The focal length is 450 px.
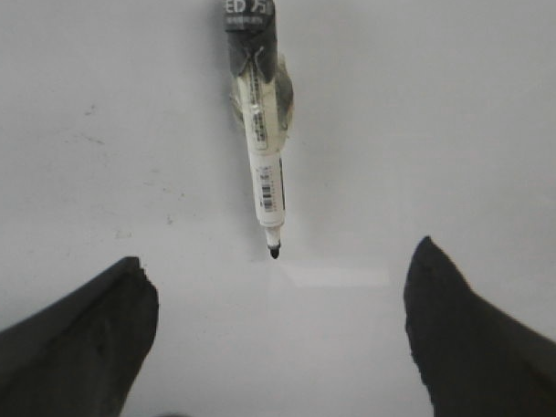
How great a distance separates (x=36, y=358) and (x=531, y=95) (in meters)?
0.241

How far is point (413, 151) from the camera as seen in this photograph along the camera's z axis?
0.765 feet

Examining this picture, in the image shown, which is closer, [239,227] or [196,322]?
[239,227]

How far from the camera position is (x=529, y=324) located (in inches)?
11.74

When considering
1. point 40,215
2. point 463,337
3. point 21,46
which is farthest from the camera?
point 40,215

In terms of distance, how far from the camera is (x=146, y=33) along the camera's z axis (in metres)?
0.195

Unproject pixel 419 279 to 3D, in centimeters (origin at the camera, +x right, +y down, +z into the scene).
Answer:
(3.4, 1.7, 10.9)

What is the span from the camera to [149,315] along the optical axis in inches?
4.44

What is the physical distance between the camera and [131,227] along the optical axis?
0.237m

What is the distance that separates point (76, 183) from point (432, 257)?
180mm

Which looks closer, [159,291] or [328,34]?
[328,34]

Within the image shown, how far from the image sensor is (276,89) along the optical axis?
7.44 inches

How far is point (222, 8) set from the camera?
193mm

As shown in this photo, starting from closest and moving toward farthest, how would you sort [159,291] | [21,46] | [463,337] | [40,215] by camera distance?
[463,337] < [21,46] < [40,215] < [159,291]

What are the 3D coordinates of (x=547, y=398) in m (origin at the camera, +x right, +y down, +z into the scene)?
(0.039, 0.027, 0.065)

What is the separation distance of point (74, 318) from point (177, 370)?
221 mm

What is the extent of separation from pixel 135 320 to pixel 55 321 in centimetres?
2.6

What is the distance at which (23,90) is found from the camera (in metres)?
0.200

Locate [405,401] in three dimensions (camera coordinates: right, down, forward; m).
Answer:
(0.089, 0.134, 0.320)

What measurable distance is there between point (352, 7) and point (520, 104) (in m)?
0.102

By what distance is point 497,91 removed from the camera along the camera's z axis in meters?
0.223

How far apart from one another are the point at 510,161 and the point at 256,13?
16.1cm

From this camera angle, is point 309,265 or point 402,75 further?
point 309,265
